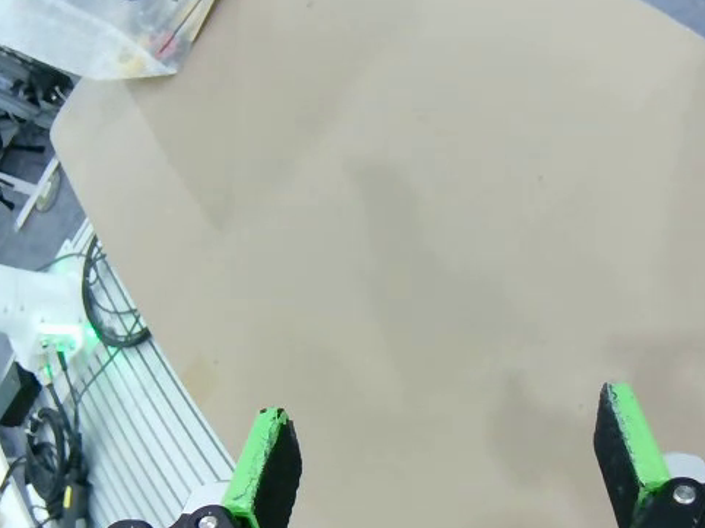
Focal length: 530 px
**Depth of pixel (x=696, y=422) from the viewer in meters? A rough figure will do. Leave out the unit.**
0.32

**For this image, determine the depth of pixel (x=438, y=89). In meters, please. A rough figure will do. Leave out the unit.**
0.48

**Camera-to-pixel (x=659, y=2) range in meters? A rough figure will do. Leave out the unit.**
1.11

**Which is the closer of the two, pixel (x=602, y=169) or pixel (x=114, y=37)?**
pixel (x=602, y=169)

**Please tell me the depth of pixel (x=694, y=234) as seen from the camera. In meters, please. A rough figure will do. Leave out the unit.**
0.35

